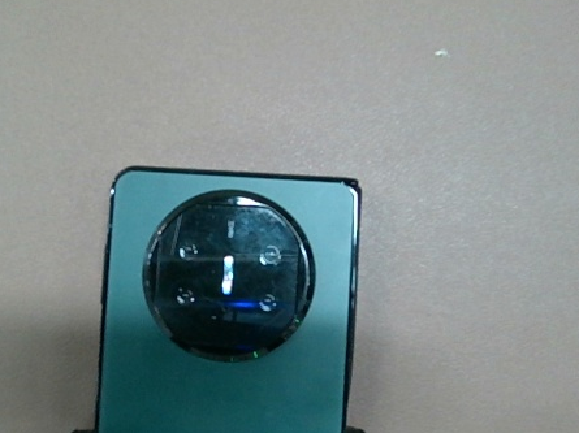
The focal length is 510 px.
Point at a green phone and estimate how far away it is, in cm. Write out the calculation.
Position in the image: (232, 278)
Opposite edges: (100, 365), (348, 379)
Span in the image = √((348 − 100)² + (379 − 365)²) = 248 px
Actual span ≈ 6.8 cm
Depth = focal length × actual span ÷ span in the image = 510 × 6.8 ÷ 248 = 14.0 cm
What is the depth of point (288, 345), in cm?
13.8
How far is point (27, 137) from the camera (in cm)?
15.4
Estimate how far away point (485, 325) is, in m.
0.153
